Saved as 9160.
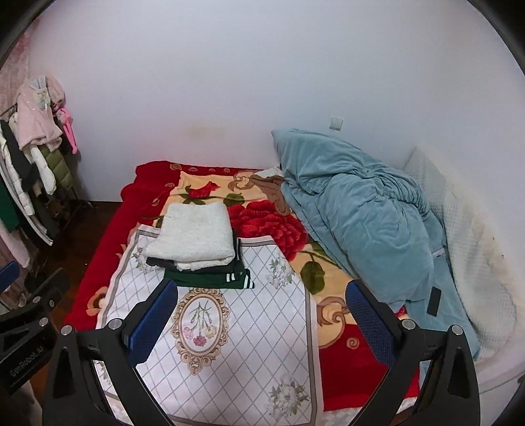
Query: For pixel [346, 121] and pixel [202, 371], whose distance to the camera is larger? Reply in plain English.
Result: Pixel [346, 121] is further.
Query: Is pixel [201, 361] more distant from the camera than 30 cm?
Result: Yes.
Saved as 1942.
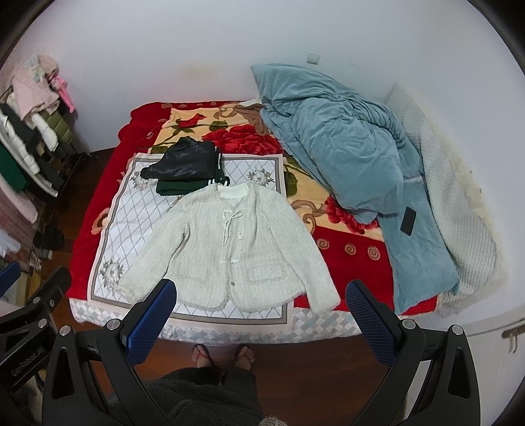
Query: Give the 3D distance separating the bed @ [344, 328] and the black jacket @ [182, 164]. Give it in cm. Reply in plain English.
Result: Roughly 119.8 cm in a straight line.
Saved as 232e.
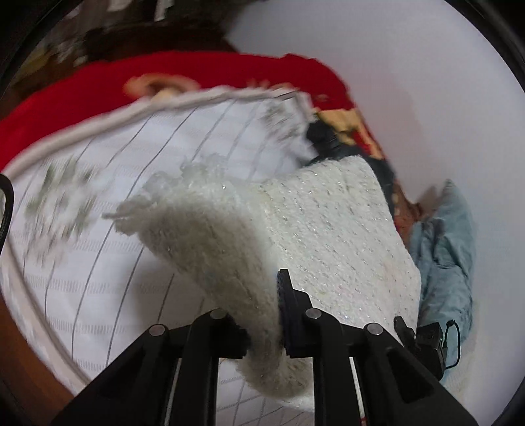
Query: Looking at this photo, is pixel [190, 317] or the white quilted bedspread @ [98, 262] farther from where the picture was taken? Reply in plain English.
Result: The farther one is pixel [190, 317].
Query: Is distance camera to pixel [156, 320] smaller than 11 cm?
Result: No.
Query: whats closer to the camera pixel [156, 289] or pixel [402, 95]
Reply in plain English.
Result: Pixel [156, 289] is closest.
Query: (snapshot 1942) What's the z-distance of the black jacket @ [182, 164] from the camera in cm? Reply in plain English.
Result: I'd say 103.3 cm.
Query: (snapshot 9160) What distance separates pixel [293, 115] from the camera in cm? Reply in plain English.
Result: The camera is 112.2 cm from pixel [293, 115].
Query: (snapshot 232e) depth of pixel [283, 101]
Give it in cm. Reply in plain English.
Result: It's about 55.6 cm away.
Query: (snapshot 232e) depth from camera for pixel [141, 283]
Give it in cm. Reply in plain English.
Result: Roughly 23.3 cm from the viewpoint.
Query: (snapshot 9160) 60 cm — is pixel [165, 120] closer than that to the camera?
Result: No.
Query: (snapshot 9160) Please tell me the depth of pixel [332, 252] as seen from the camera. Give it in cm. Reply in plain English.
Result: It's about 95.0 cm away.
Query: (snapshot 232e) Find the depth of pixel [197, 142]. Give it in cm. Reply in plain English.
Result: Roughly 34.6 cm.
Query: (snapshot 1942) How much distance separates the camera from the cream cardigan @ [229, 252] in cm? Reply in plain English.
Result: I'd estimate 96.2 cm.
